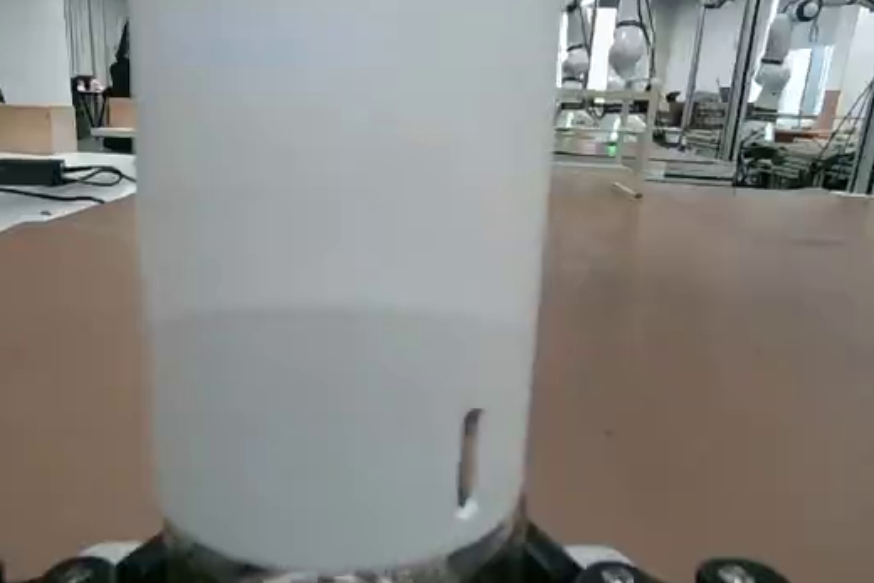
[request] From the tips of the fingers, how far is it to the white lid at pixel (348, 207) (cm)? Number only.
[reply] 10.0
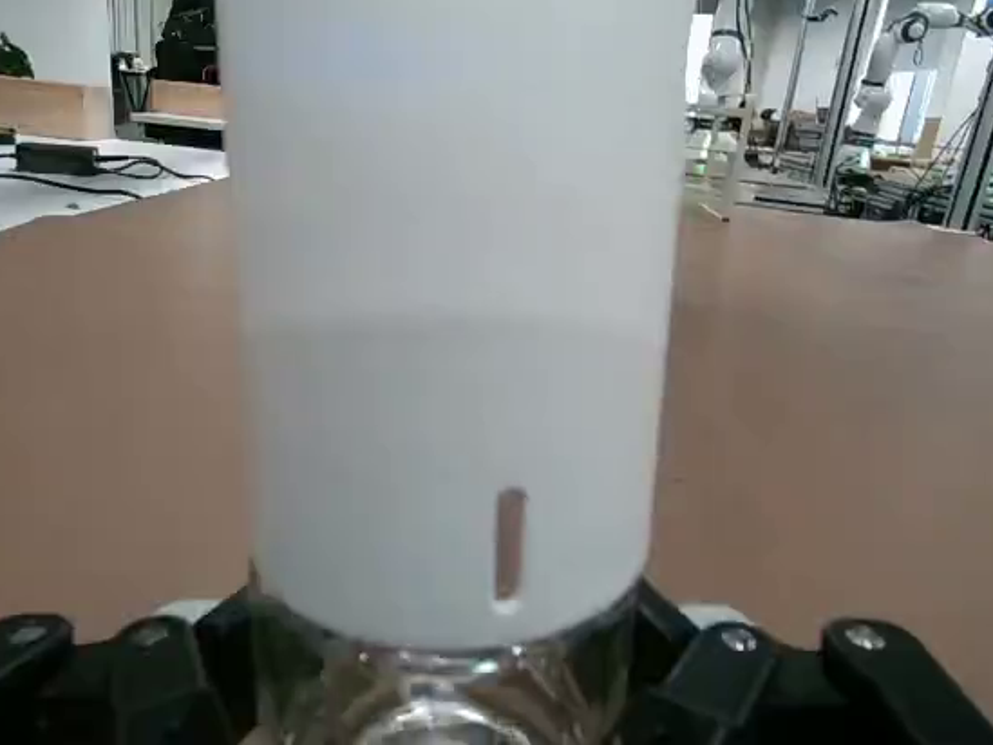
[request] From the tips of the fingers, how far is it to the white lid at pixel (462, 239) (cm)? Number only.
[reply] 9.8
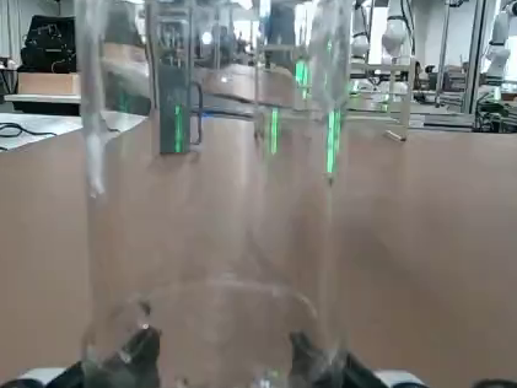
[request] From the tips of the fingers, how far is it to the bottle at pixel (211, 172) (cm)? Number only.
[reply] 8.7
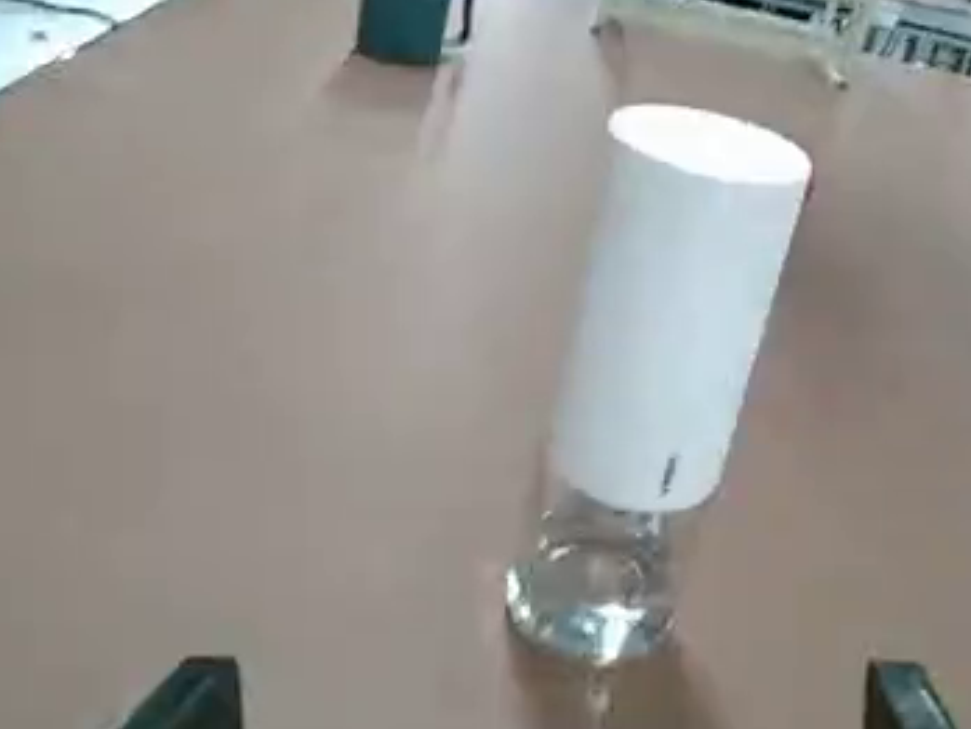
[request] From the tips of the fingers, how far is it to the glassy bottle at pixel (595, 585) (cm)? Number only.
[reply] 20.4
